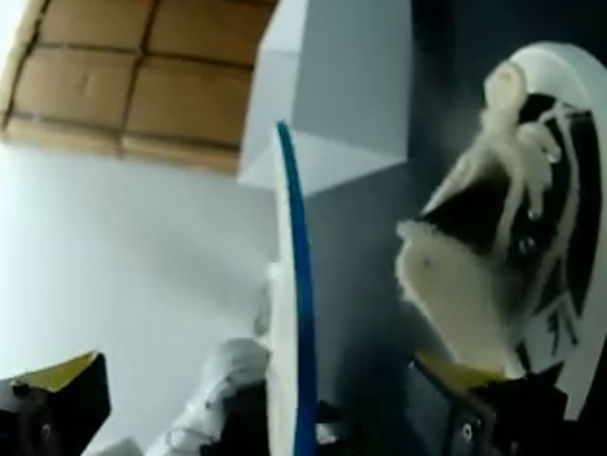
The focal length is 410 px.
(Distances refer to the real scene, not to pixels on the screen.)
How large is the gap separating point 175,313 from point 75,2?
139.9 cm

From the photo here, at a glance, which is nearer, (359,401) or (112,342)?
(359,401)

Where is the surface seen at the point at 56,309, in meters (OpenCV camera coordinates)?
(-0.949, 0.325, 1.346)

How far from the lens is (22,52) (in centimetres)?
125.3

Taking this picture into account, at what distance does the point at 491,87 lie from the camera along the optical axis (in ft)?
0.742

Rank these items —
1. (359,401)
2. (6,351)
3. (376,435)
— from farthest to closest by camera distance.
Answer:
(6,351) > (359,401) > (376,435)

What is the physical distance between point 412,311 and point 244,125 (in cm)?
125.4

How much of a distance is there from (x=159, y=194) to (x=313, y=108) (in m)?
1.235

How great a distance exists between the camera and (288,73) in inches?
28.92

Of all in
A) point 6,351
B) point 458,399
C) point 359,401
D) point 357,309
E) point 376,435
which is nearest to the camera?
point 458,399

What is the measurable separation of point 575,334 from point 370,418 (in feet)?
0.996

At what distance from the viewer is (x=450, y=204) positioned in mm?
189

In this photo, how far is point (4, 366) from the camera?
1.238m

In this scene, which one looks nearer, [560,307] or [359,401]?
[560,307]

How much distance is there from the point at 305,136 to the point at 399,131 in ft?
0.368

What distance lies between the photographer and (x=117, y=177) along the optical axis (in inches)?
57.81

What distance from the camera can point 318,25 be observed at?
0.426m

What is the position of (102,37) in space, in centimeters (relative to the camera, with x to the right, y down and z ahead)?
(-80.4, -78.2, 137.9)

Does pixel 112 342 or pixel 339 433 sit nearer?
pixel 339 433

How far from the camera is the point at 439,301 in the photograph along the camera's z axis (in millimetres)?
231

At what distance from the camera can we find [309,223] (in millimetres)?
762

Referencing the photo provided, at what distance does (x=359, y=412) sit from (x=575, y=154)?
38.5cm

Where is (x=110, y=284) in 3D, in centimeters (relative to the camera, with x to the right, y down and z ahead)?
(-73.7, 22.2, 142.5)
